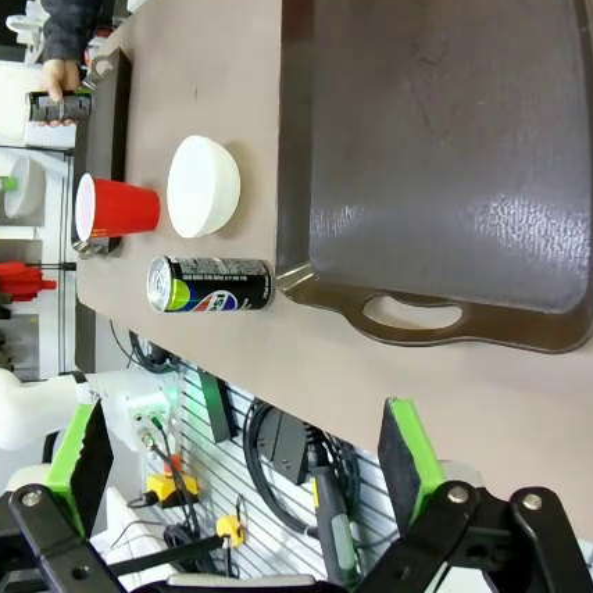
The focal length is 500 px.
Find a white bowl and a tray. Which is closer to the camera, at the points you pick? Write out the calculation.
White bowl: at (204, 175), depth ≈ 51.9 cm
Tray: at (445, 145), depth ≈ 32.1 cm
Compare the depths: 32.1 < 51.9
Answer: tray
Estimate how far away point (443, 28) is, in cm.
31.2
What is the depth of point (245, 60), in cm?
53.6
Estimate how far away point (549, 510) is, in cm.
7.9
